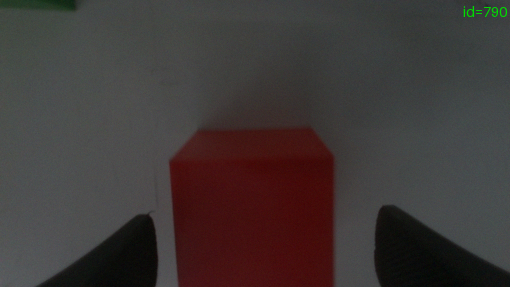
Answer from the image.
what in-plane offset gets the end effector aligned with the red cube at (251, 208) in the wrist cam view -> 0.6 cm left / 0.9 cm up
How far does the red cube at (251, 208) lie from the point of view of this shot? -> 11.5 cm
